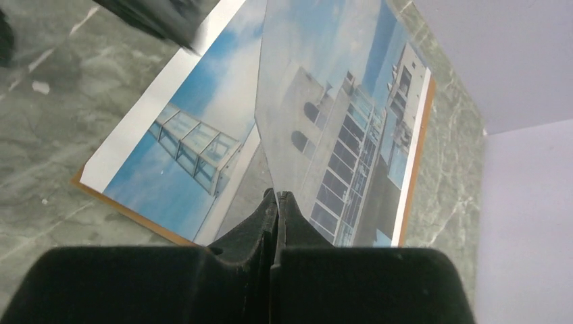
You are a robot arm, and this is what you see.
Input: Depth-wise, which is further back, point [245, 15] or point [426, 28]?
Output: point [426, 28]
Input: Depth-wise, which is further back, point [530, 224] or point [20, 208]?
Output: point [530, 224]
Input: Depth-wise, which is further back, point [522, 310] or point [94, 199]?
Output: point [522, 310]
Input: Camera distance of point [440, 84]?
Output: approx. 0.508 m
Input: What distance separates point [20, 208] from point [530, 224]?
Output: approx. 0.678 m
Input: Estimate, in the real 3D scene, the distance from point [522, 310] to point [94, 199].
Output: approx. 0.602 m
